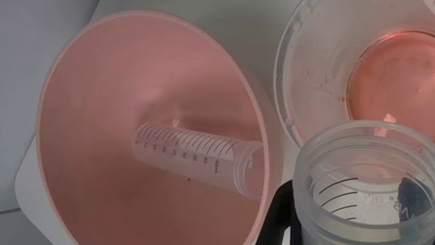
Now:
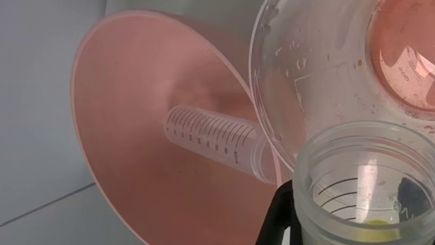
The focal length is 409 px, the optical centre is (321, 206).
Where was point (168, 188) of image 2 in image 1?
[123, 205]
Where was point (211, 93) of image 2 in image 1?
[186, 117]
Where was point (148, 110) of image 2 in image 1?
[118, 123]
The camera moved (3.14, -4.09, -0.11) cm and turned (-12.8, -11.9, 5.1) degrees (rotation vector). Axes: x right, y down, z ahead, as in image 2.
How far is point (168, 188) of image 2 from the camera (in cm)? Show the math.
Match in image 1: (123, 205)
Lens distortion: small
Without the rotation = (123, 205) rotated by (12.8, 11.9, -5.1) degrees = (214, 129)
Parallax in y = 129 − 188 = -59 px
Pixels from centre = 129 − 206 = -77 px
Depth = (focal length × move down − pixels from centre × move ahead) ÷ parallax = (409 × (-4.09) − (-77) × (-0.11)) ÷ (-59) = (-1672.81 − 8.47) ÷ (-59) = -1681.28 ÷ (-59) = 28.5 cm
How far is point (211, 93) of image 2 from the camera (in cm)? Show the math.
Match in image 1: (186, 117)
Lens distortion: small
Without the rotation = (186, 117) rotated by (12.8, 11.9, -5.1) degrees = (258, 31)
Parallax in y = 31 − 93 = -62 px
Pixels from centre = 31 − 206 = -175 px
Depth = (focal length × move down − pixels from centre × move ahead) ÷ parallax = (409 × (-4.09) − (-175) × (-0.11)) ÷ (-62) = (-1672.81 − 19.25) ÷ (-62) = -1692.06 ÷ (-62) = 27.3 cm
